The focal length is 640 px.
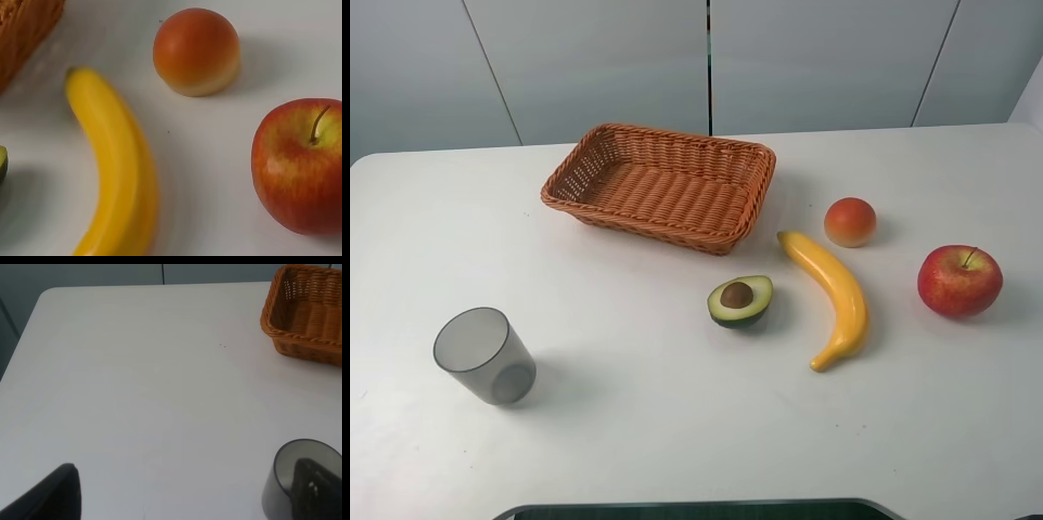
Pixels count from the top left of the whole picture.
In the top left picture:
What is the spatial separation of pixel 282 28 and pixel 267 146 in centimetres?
17.6

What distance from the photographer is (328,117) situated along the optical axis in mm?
363

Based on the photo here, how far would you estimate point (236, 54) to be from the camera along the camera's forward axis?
0.47 metres

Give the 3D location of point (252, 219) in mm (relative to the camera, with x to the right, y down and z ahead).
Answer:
(52, 59, 412)

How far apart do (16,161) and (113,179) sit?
0.10 metres

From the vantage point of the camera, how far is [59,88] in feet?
1.69

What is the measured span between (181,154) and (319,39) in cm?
14.8

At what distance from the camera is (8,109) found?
512mm

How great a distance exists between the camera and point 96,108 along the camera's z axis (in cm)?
45.2

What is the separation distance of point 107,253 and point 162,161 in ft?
0.29

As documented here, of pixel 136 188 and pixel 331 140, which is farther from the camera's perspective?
pixel 136 188

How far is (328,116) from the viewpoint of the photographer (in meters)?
0.36

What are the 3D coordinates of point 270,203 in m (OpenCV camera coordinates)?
(0.057, 0.043, 0.367)

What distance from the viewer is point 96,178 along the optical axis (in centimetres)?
45.5

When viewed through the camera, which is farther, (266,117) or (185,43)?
(185,43)

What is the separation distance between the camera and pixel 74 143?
0.48 metres

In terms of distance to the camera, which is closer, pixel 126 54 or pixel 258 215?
pixel 258 215
